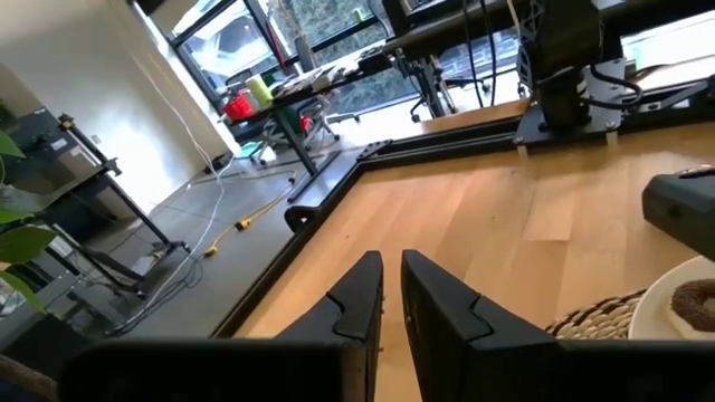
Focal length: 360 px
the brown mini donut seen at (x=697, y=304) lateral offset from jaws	Right by 21.2 centimeters.
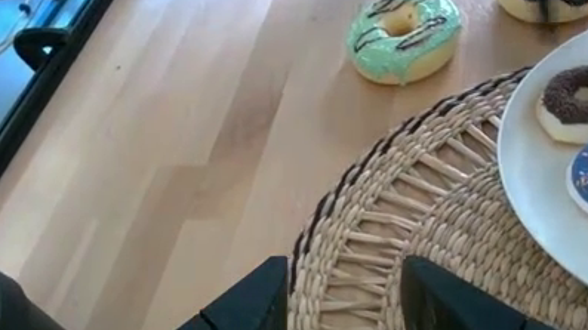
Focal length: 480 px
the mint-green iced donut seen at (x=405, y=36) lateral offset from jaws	Right by 7.1 centimeters.
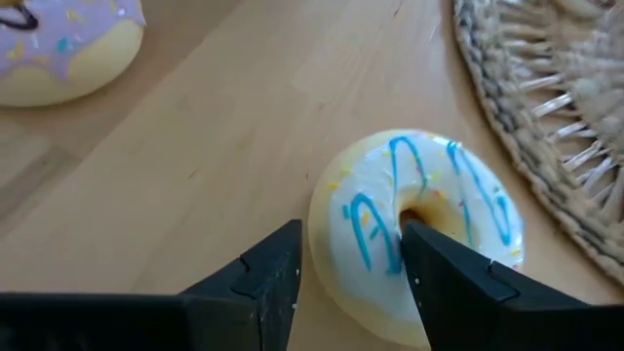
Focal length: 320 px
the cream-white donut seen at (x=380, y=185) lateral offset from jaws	Right by 1.4 centimeters.
